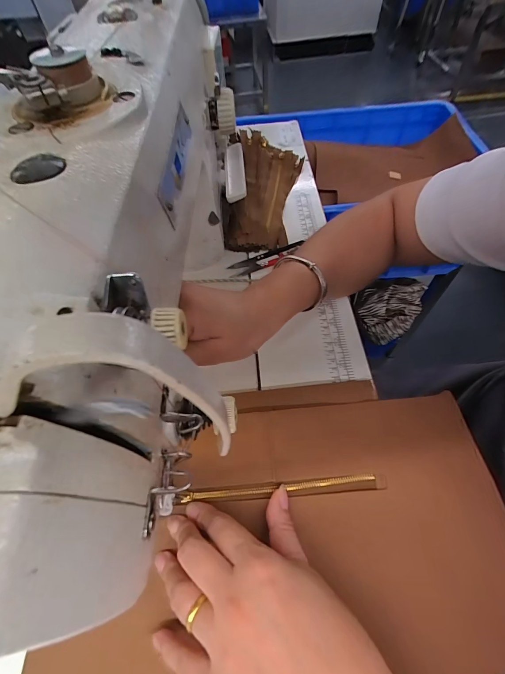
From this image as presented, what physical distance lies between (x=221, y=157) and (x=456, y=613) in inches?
20.44

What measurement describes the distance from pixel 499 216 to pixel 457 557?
0.886 ft

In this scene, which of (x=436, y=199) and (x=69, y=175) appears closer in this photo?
(x=69, y=175)

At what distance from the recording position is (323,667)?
165 mm

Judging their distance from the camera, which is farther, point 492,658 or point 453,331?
point 453,331

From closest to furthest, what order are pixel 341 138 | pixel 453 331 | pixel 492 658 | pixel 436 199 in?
pixel 492 658, pixel 436 199, pixel 341 138, pixel 453 331

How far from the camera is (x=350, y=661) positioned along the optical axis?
16.8 centimetres

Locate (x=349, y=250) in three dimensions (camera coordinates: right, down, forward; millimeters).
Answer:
(97, -87, 320)

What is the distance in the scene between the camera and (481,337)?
1.050m

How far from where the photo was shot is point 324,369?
32.2 cm

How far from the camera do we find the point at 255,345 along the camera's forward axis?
254mm

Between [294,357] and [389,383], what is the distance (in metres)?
0.256

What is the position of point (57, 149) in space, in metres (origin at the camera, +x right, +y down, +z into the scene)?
(-0.084, -0.081, 0.137)

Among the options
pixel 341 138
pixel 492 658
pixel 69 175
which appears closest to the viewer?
pixel 69 175

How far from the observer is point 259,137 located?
1.568 ft

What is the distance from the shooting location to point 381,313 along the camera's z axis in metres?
0.787

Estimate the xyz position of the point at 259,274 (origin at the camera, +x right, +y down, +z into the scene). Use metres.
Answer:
(0.008, -0.077, 0.392)

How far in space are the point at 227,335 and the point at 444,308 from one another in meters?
1.024

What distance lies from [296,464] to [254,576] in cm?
9.7

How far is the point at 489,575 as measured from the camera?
0.238m

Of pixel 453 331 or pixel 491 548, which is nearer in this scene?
pixel 491 548

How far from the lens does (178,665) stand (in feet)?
0.630

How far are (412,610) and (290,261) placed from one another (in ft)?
0.947
